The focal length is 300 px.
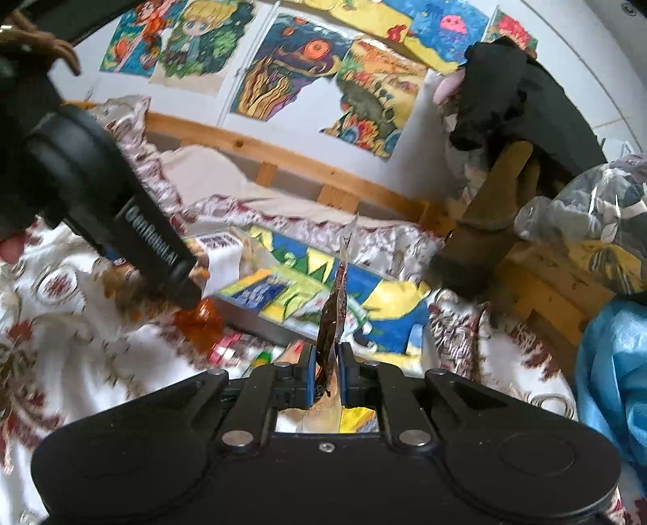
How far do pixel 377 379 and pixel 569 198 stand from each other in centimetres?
47.5

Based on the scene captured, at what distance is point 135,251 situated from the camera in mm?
93

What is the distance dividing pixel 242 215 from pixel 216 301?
0.411 metres

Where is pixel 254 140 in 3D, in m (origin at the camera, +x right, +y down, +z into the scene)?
(-0.213, -0.402, 0.796)

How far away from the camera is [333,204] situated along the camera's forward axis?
89.9 cm

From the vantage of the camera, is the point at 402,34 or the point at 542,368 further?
the point at 402,34

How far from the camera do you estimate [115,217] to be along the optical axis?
0.077 metres

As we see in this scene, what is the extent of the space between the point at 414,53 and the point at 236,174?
698 mm

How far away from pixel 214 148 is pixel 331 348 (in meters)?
0.841

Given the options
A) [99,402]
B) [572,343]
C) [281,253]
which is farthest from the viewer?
[281,253]

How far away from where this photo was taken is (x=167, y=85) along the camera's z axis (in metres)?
0.718

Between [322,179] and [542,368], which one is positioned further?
[322,179]

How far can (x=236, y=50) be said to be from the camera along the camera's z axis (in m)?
0.710

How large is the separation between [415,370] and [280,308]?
21.4 cm

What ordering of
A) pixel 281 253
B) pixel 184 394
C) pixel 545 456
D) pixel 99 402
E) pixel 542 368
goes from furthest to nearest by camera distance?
1. pixel 281 253
2. pixel 542 368
3. pixel 99 402
4. pixel 184 394
5. pixel 545 456

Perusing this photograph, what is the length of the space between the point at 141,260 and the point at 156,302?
0.069 meters

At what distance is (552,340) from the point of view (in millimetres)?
423

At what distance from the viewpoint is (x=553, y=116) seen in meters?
0.446

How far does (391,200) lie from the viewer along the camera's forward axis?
917 millimetres

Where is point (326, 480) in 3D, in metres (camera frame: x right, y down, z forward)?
(0.000, 0.036, 0.046)

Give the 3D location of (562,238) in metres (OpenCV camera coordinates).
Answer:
(0.377, -0.065, 0.373)

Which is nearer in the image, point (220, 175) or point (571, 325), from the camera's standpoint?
point (571, 325)

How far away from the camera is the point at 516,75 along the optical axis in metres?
0.481
